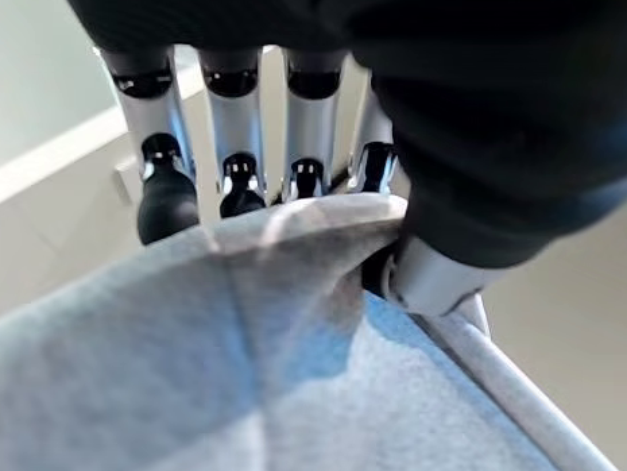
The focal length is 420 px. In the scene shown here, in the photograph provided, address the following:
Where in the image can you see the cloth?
(264,402)

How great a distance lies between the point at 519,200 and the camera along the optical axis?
0.214ft

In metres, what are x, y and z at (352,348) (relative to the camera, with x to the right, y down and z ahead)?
(0.010, 0.030, 0.110)

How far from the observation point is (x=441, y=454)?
10.5cm

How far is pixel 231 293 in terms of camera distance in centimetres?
10.4

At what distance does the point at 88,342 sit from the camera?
0.318 ft

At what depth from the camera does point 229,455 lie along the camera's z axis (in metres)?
0.093

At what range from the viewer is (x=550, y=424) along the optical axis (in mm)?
110

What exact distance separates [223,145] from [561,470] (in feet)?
0.474

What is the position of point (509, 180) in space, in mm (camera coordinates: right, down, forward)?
(28, -8, 62)

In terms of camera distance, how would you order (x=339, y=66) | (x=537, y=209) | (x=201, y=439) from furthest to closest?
1. (x=339, y=66)
2. (x=201, y=439)
3. (x=537, y=209)

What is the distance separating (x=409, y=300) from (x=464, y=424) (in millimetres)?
36

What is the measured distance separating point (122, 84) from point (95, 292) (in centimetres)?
5.6

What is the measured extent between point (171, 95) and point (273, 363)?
0.265 feet

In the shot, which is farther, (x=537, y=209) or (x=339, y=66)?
(x=339, y=66)

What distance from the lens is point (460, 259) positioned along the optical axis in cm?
8.8

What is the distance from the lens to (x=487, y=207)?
0.225ft

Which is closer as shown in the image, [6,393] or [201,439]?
[201,439]
